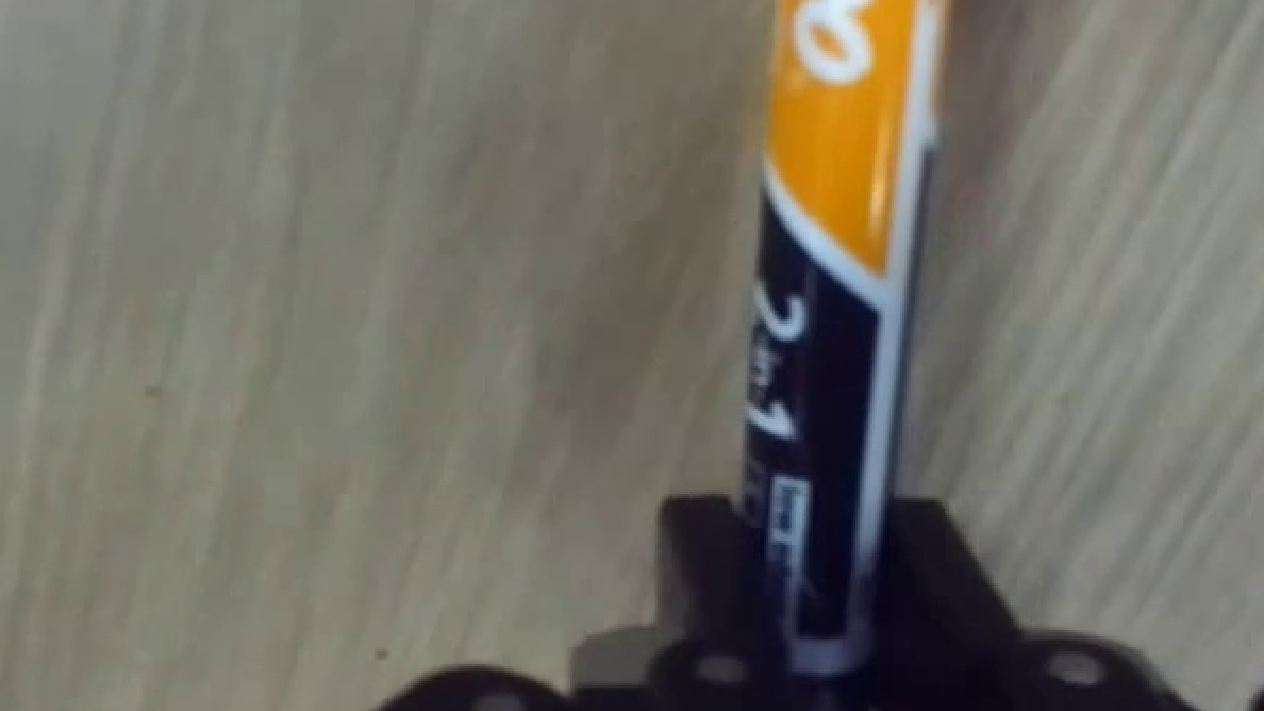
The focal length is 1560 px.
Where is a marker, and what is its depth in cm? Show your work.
Position in the image: (835, 167)
Endpoints: (766, 146), (929, 162)
Size in pixels = sqrt((929 - 766)**2 + (162 - 146)**2) = 164 px
Actual size ~ 1.4 cm
Distance from the camera = focal length * actual size / size in pixels = 1560 * 1.4 / 164 = 13.3 cm
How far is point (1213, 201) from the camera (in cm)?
16.5
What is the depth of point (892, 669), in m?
0.154
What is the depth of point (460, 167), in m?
0.175
